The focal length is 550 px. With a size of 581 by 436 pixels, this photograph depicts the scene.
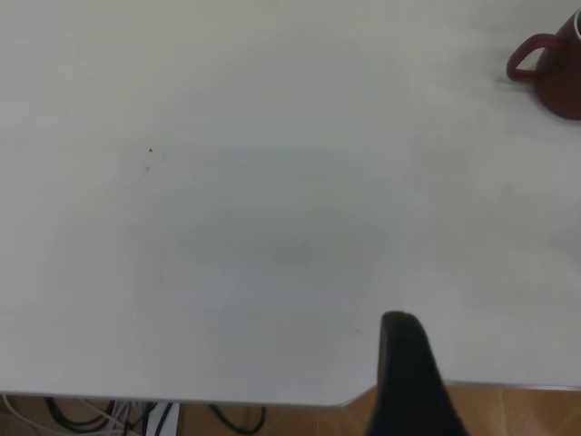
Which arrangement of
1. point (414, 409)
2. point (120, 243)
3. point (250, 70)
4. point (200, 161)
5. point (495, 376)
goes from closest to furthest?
point (414, 409), point (495, 376), point (120, 243), point (200, 161), point (250, 70)

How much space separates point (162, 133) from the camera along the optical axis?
572 millimetres

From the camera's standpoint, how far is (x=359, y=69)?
610mm

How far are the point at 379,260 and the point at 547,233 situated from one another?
16.3 cm

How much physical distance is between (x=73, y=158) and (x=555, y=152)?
483mm

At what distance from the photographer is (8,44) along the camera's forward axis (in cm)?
61.7

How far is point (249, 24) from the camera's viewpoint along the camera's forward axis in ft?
2.080

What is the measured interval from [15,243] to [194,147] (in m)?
0.189

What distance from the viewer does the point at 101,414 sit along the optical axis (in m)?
1.316

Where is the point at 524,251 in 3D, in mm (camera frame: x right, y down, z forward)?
(212, 25, 522)

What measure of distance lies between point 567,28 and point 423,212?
0.720ft

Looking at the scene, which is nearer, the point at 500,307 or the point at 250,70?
the point at 500,307

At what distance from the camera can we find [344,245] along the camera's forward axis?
522mm

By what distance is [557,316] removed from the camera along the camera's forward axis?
19.52 inches

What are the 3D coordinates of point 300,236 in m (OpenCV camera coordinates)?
(0.004, 0.011, 0.525)

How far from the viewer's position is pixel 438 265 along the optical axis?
514mm

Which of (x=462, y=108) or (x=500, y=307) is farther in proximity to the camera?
(x=462, y=108)

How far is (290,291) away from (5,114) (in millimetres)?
349

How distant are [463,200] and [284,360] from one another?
0.232 meters

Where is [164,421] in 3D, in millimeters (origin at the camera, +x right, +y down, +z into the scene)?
(-303, 454, 1287)

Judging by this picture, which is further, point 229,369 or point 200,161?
point 200,161

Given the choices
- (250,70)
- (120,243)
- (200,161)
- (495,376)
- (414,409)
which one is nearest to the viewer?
(414,409)

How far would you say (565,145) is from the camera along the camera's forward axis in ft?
1.876
